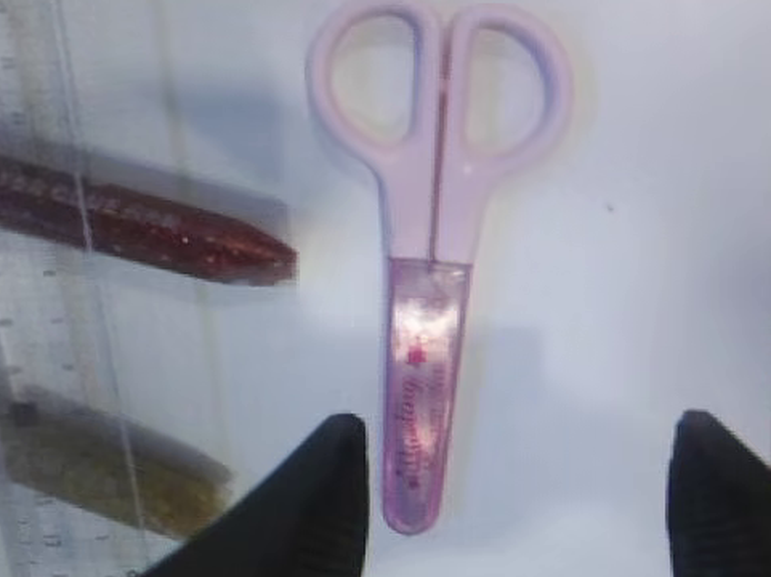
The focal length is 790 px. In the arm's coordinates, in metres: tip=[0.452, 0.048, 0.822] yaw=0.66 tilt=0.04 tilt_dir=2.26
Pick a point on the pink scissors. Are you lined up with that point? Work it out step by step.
Pink scissors: pixel (430, 319)
Spot straight below the gripper: (517, 311)
Offset right in the image ≈ -0.019 m
Offset up in the image ≈ 0.001 m
Image right, in the arm's axes = (cos(yaw), sin(yaw)) = (cos(0.66), sin(0.66)) = (0.790, 0.613)
Image up, in the arm's axes = (-sin(yaw), cos(yaw)) = (-0.613, 0.790)
Move = offset right × image right + offset up × image up = -0.019 × (0.790, 0.613) + 0.001 × (-0.613, 0.790) = (-0.016, -0.011) m
New position = tip + move = (0.452, 0.048) + (-0.016, -0.011) = (0.436, 0.037) m
Length of the move = √((-0.016)² + (-0.011)²) = 0.019 m
Lined up (within 0.02 m)? 0.019 < 0.02, so yes
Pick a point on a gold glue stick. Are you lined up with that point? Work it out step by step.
Gold glue stick: pixel (104, 462)
Spot straight below the gripper: (517, 311)
Offset right in the image ≈ -0.090 m
Offset up in the image ≈ -0.030 m
Image right, in the arm's axes = (cos(yaw), sin(yaw)) = (cos(0.66), sin(0.66)) = (0.790, 0.613)
Image up, in the arm's axes = (-sin(yaw), cos(yaw)) = (-0.613, 0.790)
Move = offset right × image right + offset up × image up = -0.090 × (0.790, 0.613) + (-0.030) × (-0.613, 0.790) = (-0.053, -0.079) m
New position = tip + move = (0.452, 0.048) + (-0.053, -0.079) = (0.399, -0.031) m
Length of the move = √((-0.053)² + (-0.079)²) = 0.095 m
Lined up (within 0.02 m)? 0.095 ≥ 0.02, so no
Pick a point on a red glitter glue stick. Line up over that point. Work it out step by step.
Red glitter glue stick: pixel (146, 215)
Spot straight below the gripper: (517, 311)
Offset right in the image ≈ -0.075 m
Offset up in the image ≈ 0.026 m
Image right, in the arm's axes = (cos(yaw), sin(yaw)) = (cos(0.66), sin(0.66)) = (0.790, 0.613)
Image up, in the arm's axes = (-sin(yaw), cos(yaw)) = (-0.613, 0.790)
Move = offset right × image right + offset up × image up = -0.075 × (0.790, 0.613) + 0.026 × (-0.613, 0.790) = (-0.075, -0.025) m
New position = tip + move = (0.452, 0.048) + (-0.075, -0.025) = (0.377, 0.023) m
Length of the move = √((-0.075)² + (-0.025)²) = 0.079 m
Lined up to begin with (within 0.02 m)? 0.079 ≥ 0.02, so no
